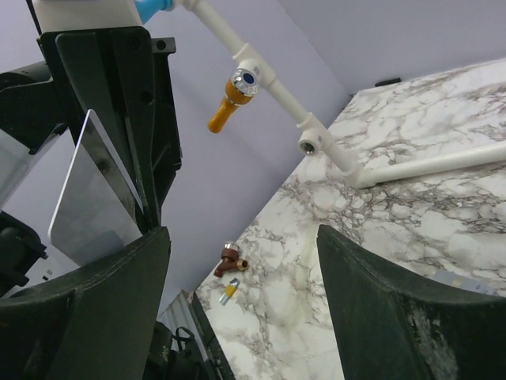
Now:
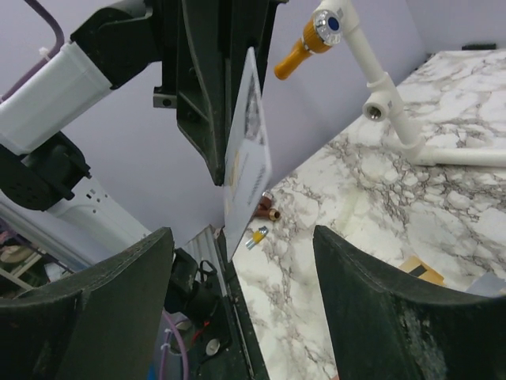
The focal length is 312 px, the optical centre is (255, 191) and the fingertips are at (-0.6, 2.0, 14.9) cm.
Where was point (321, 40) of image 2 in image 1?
[241, 93]
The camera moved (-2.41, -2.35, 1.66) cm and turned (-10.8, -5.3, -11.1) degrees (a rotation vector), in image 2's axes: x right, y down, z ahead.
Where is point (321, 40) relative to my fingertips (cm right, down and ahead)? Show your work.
Match in image 1: (241, 93)
Lens distortion: small
Corrected for the turn = (241, 93) rotated by (10.8, 5.3, 11.1) degrees = (297, 25)
Disparity in x = 297 − 321 = -24 px
Pixels from centre = 297 − 255 = 42 px
Depth = (focal length × move right − pixels from centre × move ahead) / disparity = (312 × (-2.41) − 42 × 1.66) / (-24) = (-751.92 − 69.72) / (-24) = -821.64 / (-24) = 34.2 cm
Right of the camera ≈ 7.3 cm
Down from the camera ≈ -16.7 cm
Offset = (right, down, depth) − fingertips = (7.3, -16.7, 34.2) − (-0.6, 2.0, 14.9) = (7.9, -18.7, 19.3) cm
Would the fingertips close on that exact spot? no
